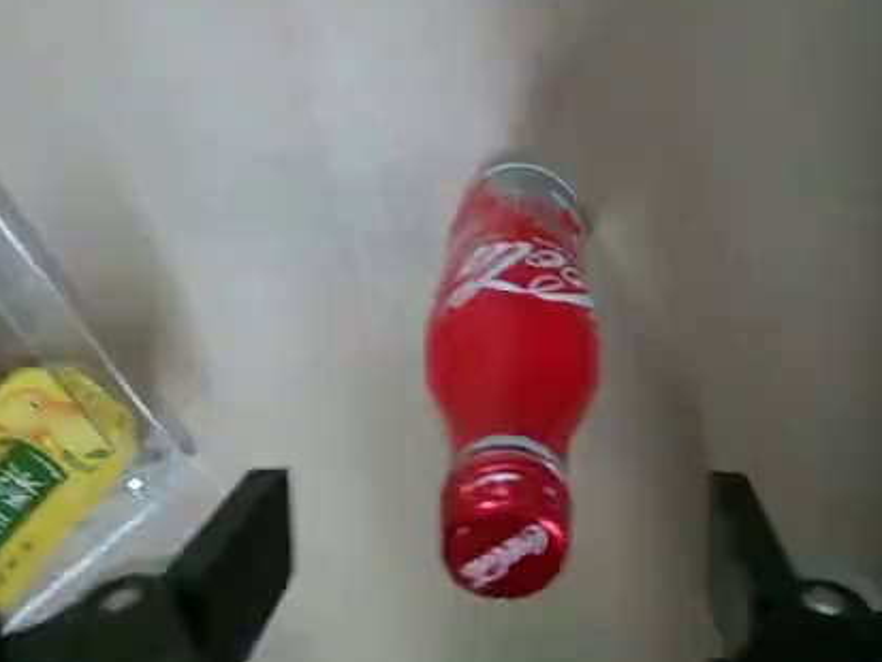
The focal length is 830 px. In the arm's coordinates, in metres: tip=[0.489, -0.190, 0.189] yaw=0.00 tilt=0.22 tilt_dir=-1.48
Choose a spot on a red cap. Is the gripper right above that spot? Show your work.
Red cap: pixel (507, 524)
Where the gripper would land: (514, 315)
Gap right in the picture ≈ 0.000 m
Gap up in the picture ≈ -0.018 m
Picture right, in the arm's axes = (cos(yaw), sin(yaw)) = (cos(0.00), sin(0.00)) = (1.000, 0.000)
Picture up, in the arm's axes = (-sin(yaw), cos(yaw)) = (0.000, 1.000)
Move = gap right * picture right + gap up * picture up = 0.000 * (1.000, 0.000) + (-0.018) * (0.000, 1.000) = (0.000, -0.018) m
Target = tip + move = (0.489, -0.190) + (0.000, -0.018) = (0.489, -0.208) m
Length of the move = sqrt(0.000^2 + (-0.018)^2) = 0.018 m
Lined up (within 0.02 m)? 0.018 < 0.02, so yes
